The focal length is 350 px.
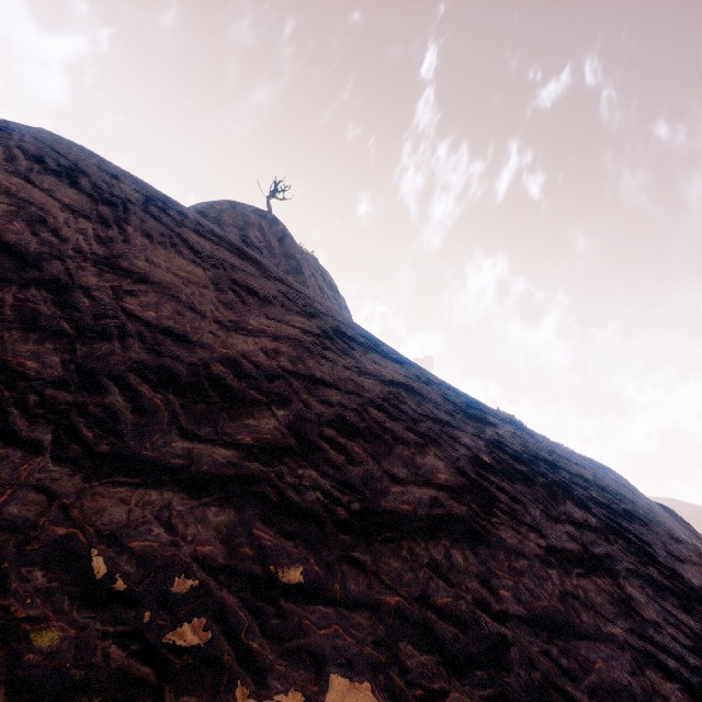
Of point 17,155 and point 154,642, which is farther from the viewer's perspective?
point 17,155

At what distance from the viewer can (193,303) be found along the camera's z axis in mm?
7680

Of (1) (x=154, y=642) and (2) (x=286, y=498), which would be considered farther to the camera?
(2) (x=286, y=498)

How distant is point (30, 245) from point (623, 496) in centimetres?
1415

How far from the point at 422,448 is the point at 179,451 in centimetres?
410

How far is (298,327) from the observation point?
8992 mm

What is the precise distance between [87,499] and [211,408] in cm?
212

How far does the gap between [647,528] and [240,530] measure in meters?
8.60

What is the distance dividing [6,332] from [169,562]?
13.3 ft

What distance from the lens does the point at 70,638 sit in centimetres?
220

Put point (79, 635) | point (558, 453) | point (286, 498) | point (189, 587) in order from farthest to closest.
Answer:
point (558, 453)
point (286, 498)
point (189, 587)
point (79, 635)

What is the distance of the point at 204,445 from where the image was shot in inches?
180

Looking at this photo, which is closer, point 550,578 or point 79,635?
point 79,635

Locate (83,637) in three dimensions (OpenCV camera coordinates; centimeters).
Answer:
(-170, 183, 224)

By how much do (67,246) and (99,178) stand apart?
4.62m

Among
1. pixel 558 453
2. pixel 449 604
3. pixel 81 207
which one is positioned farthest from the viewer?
pixel 558 453

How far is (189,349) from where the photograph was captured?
630cm

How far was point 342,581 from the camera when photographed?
3.50m

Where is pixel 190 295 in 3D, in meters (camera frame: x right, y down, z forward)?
(-3.62, -1.25, 7.90)

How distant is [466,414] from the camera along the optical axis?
29.7ft

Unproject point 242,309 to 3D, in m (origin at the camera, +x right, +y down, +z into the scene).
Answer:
(-2.60, -0.99, 8.46)

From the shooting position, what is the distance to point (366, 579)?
12.0 ft

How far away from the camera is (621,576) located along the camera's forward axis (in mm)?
5367
